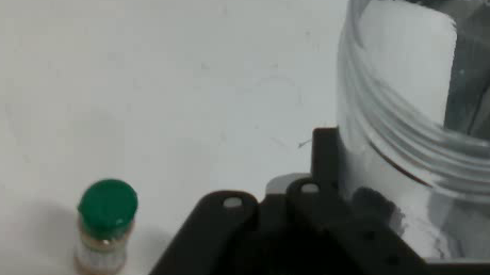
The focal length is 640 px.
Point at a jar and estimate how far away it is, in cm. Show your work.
Location: (108, 206)
Edges: (78, 224), (129, 234)
Span in pixels = sqrt((129 - 78)^2 + (234 - 224)^2) = 52 px
Actual span: about 3.5 cm
Distance from the camera = focal length * actual span / span in pixels = 640 * 3.5 / 52 = 43.1 cm
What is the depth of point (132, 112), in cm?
59.0
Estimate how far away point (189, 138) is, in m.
0.59
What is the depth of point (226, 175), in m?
0.59
